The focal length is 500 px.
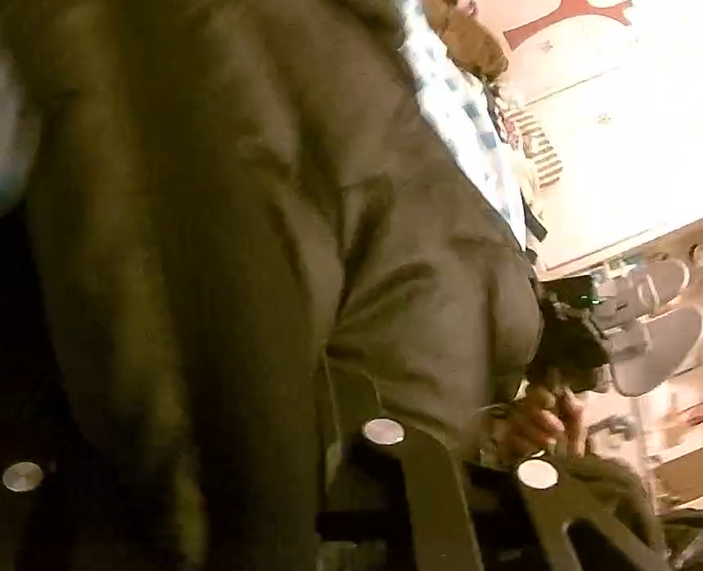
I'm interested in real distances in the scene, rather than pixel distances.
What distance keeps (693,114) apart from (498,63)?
0.814 m

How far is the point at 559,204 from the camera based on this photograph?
1733 mm

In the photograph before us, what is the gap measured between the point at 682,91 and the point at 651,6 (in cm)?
37.8

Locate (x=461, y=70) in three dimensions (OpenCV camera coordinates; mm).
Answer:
(361, -652, 1459)

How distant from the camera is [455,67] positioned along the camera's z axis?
55.61 inches

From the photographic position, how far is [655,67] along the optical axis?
1587 millimetres

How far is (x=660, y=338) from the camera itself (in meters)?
1.226

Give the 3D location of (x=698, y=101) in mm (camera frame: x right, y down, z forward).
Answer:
(1368, -616, 1516)

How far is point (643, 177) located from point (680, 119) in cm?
28.5

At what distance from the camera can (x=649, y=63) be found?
1596 millimetres

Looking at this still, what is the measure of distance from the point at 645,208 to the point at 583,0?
0.879 meters

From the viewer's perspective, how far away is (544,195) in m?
1.754

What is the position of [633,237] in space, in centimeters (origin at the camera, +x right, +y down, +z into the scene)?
(102.7, -13.1, 163.1)

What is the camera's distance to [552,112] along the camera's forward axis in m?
1.762

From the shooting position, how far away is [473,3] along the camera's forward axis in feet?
6.134

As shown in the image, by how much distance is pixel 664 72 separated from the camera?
5.153 ft

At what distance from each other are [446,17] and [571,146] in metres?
0.666
